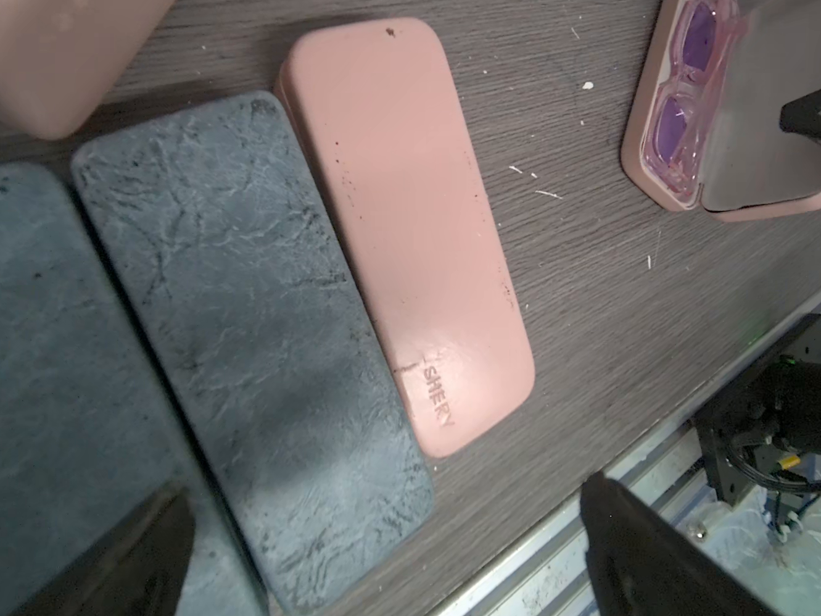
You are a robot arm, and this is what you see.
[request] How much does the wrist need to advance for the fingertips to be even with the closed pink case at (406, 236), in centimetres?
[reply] about 8.5 centimetres
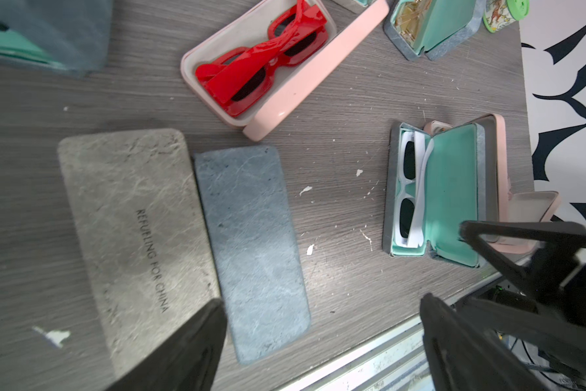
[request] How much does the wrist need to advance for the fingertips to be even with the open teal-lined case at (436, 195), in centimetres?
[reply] about 19.9 centimetres
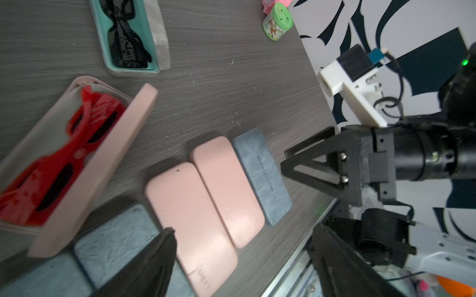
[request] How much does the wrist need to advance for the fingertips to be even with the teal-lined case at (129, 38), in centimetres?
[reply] about 23.0 centimetres
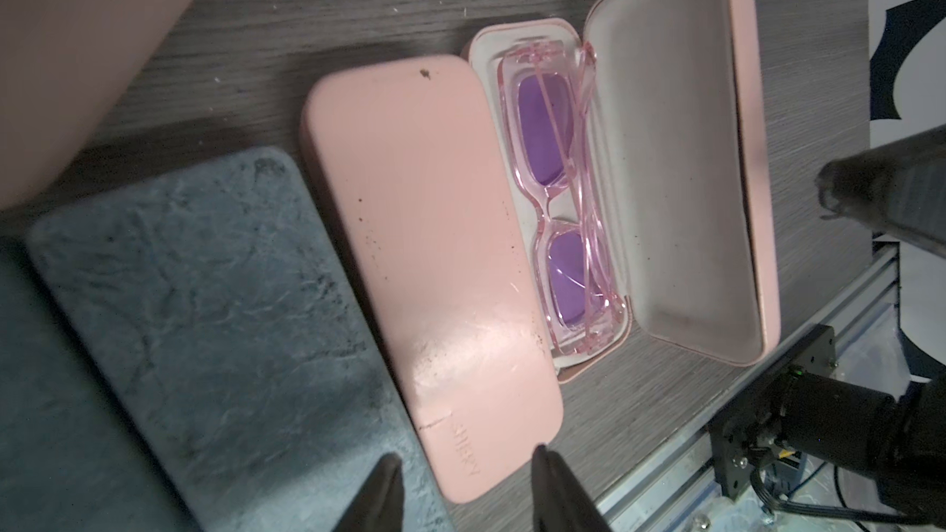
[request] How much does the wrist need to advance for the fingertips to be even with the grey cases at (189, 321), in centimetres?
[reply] about 1.9 centimetres
